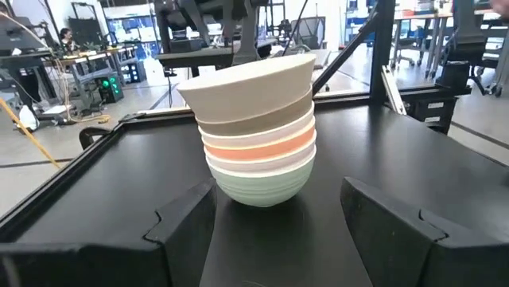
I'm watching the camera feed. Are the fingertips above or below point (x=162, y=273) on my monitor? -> The fingertips appear above point (x=162, y=273) in the picture.
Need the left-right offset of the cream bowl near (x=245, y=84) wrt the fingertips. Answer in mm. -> Best guess: 21 mm to the left.
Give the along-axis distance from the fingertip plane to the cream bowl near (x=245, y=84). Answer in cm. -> 14.7 cm ahead.
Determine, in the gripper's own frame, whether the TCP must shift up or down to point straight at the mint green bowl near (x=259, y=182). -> Go down.
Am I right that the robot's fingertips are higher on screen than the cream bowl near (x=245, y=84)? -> No.
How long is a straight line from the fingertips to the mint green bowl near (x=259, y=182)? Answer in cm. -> Around 17.8 cm, I'd say.
